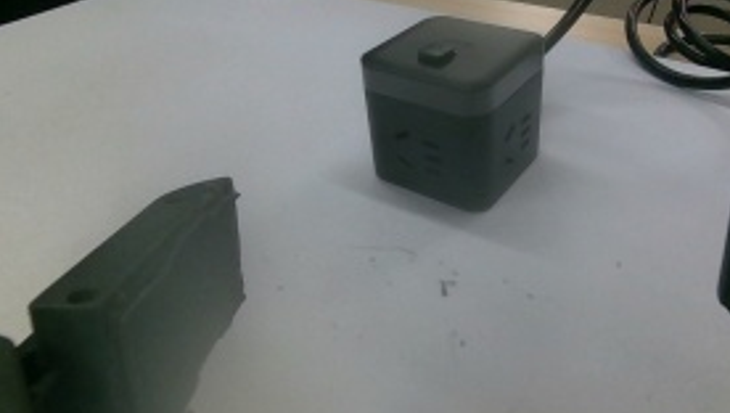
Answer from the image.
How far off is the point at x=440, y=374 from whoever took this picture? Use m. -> 0.175
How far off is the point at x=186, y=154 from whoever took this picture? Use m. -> 0.295
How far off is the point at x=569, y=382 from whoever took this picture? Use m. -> 0.166
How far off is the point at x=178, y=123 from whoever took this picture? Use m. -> 0.323
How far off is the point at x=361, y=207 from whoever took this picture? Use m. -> 0.244
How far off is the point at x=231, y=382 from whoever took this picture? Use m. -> 0.185
